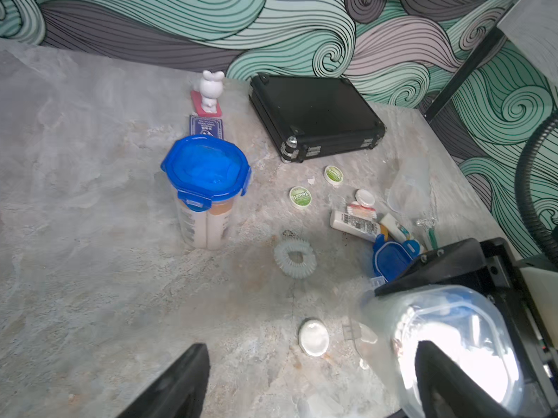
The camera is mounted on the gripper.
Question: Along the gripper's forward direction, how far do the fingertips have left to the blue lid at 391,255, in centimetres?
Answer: Projected onto the approach axis, the distance from the fingertips to the blue lid at 391,255 comes to 30.0 centimetres.

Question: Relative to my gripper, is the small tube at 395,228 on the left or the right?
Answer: With the gripper as reference, the small tube at 395,228 sits to the right.

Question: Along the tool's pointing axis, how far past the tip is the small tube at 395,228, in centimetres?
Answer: The axial distance from the jaws to the small tube at 395,228 is 36.1 centimetres.

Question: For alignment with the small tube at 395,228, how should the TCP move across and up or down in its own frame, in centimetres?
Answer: The alignment correction needed for the small tube at 395,228 in the gripper's own frame is 17.5 centimetres to the right and 15.5 centimetres down.

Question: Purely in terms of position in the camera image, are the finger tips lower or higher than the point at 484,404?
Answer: In the camera image, the finger tips appear higher than the point at 484,404.

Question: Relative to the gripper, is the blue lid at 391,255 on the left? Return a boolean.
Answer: False

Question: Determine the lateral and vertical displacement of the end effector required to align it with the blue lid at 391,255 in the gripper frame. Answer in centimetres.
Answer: To center the blue lid at 391,255 on the tool axis, the gripper moves 15.1 centimetres to the right and 17.4 centimetres down.

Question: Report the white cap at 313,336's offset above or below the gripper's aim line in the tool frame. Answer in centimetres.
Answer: For the arm to point straight at the white cap at 313,336, its up/down shift in the gripper's frame is 21.7 centimetres down.

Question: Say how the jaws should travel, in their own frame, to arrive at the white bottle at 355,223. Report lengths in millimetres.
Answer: The hand-frame displacement from the fingertips to the white bottle at 355,223 is 85 millimetres to the right, 130 millimetres down and 336 millimetres forward.

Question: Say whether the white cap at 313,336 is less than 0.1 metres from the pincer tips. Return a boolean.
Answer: False

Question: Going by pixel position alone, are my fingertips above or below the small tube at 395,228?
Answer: The fingertips appear below the small tube at 395,228 in the photo.

